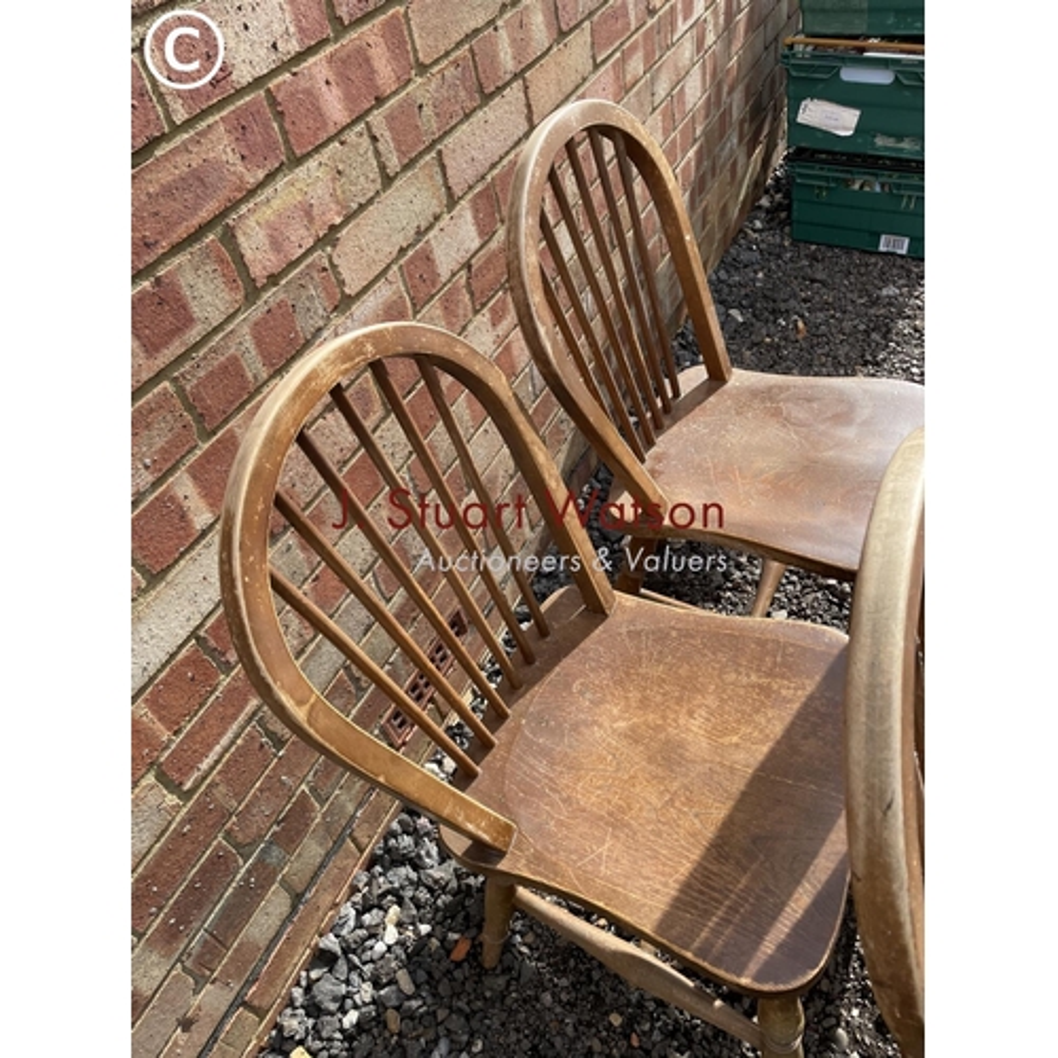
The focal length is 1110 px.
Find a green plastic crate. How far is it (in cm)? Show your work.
Pixel: (855, 102)
Edge pixels: (788, 87), (923, 117)
Size in pixels = √((923 − 788)² + (117 − 87)²) = 138 px
Physical size ≈ 36.0 cm
Distance from the camera = focal length × physical size ÷ size in pixels = 1110 × 36.0 ÷ 138 = 289.6 cm
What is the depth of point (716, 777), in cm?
150.3
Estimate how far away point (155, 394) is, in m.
1.422
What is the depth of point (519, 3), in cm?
187.9
